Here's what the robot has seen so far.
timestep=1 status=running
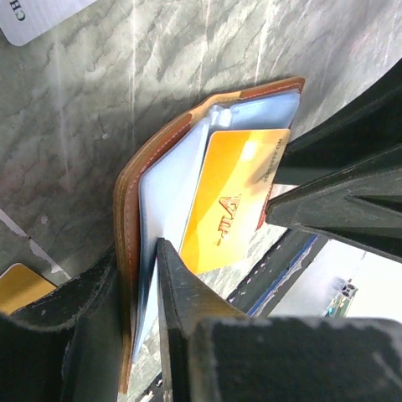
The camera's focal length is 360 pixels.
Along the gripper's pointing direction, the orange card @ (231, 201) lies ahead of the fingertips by 3.4 centimeters.
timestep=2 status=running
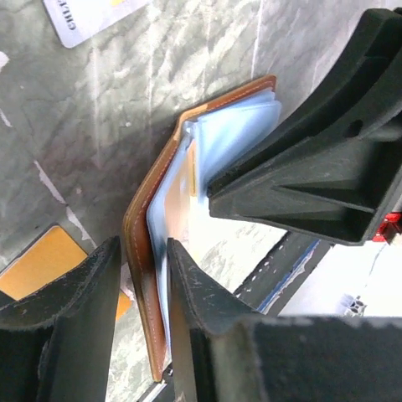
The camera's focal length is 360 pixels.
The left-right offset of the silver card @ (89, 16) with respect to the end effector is 1.8 centimeters left.
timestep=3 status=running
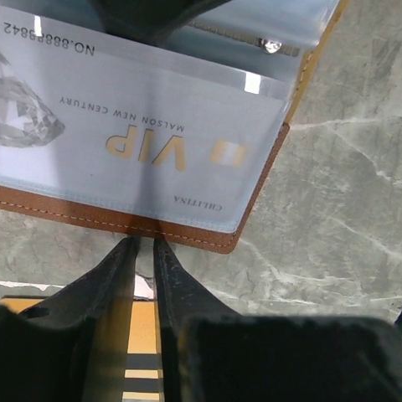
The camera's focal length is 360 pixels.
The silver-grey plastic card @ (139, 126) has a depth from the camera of 11.3 centimeters.
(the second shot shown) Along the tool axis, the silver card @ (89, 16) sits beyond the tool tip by 4.9 centimeters.
